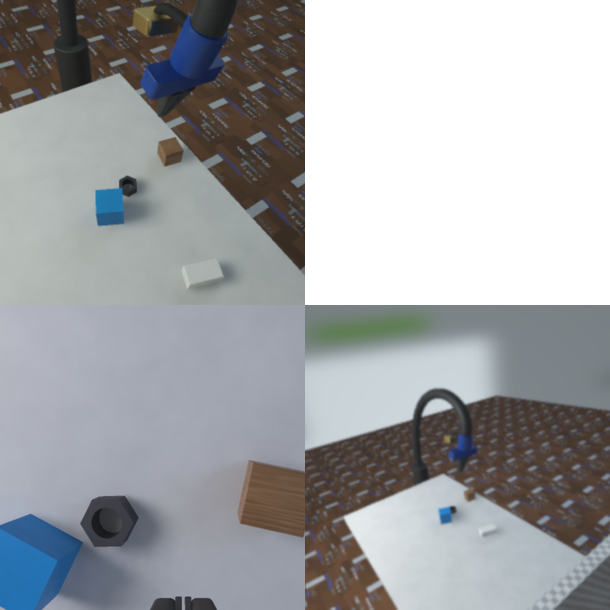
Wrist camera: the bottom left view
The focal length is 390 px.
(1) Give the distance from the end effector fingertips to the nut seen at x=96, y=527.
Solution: It's 6.4 inches.
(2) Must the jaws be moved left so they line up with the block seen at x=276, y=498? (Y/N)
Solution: N
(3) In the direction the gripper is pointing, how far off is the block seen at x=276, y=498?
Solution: Looks like 4.4 inches.
